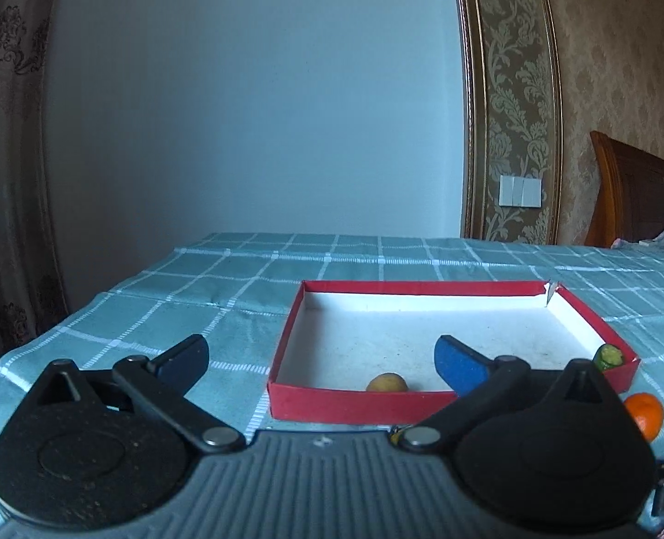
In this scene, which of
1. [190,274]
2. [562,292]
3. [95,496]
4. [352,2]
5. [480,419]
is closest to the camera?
[95,496]

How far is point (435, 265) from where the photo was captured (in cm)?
55.2

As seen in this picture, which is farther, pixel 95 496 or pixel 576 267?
pixel 576 267

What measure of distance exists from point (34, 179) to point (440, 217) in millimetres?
1201

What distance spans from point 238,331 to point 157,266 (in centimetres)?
28.3

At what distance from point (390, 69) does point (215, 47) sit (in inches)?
18.79

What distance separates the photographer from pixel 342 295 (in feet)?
1.257

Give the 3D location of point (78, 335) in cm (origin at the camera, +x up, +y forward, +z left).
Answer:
(-7.8, 30.3, 28.2)

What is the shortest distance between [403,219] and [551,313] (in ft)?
2.042

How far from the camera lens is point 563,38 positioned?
0.833m

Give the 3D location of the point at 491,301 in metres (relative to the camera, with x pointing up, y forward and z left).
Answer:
(-0.040, 0.378, -0.189)

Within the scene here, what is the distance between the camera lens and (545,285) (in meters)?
0.374

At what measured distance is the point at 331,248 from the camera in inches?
24.99

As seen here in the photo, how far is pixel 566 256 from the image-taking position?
602mm

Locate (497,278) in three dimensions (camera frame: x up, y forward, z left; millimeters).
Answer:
(-16, 489, -256)

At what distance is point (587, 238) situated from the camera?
106.6 cm

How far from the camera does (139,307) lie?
1.241 feet

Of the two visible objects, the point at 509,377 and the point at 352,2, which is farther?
the point at 352,2

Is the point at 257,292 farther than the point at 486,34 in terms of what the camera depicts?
No

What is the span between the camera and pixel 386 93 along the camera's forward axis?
32.72 inches

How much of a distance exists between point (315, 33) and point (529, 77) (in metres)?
0.664

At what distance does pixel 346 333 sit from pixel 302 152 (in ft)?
2.116

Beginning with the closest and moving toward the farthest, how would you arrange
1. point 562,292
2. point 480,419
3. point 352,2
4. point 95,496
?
1. point 95,496
2. point 480,419
3. point 562,292
4. point 352,2
